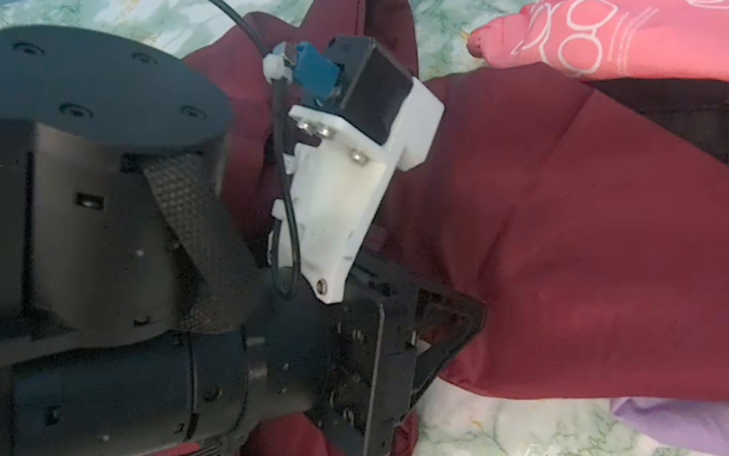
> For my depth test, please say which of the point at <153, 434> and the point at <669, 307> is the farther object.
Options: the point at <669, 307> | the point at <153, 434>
the point at <669, 307>
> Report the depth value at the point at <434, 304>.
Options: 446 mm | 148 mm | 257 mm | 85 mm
257 mm
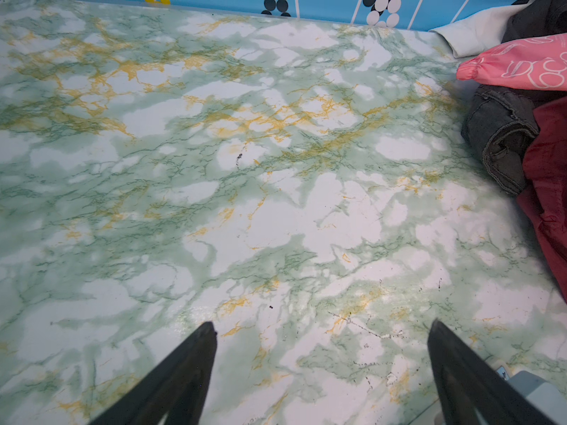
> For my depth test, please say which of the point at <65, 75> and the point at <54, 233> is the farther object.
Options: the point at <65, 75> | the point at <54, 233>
the point at <65, 75>
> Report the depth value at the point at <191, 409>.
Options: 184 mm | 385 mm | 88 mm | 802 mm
88 mm
